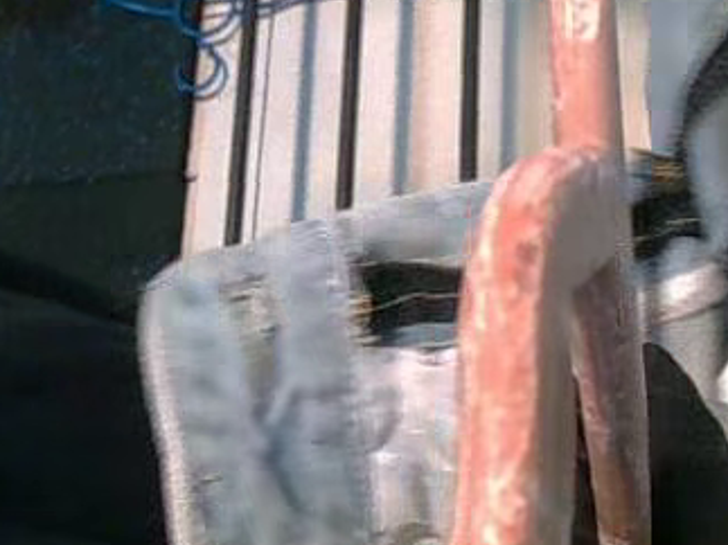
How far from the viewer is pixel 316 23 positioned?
3.164ft

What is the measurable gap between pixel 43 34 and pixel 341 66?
368 millimetres

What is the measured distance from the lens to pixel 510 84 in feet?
2.878

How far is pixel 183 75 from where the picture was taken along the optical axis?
100.3 cm

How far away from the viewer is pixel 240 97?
37.74 inches

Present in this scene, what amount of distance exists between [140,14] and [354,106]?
28.8 cm

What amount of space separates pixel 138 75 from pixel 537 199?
1.023 meters

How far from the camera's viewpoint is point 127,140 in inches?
39.74

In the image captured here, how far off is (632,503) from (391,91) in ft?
2.871

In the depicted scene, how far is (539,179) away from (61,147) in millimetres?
1049

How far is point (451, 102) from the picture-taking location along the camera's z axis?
88.7cm

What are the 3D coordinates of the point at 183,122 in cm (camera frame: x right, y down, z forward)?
(-18.5, -15.6, 98.9)

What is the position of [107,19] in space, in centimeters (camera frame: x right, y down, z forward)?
(-27.9, -27.9, 105.5)

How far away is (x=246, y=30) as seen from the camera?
97.6cm

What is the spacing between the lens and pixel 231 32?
39.16 inches

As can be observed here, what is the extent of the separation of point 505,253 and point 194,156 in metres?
0.954

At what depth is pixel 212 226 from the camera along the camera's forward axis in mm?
958

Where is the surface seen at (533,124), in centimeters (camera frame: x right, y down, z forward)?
(16.1, -14.0, 85.7)
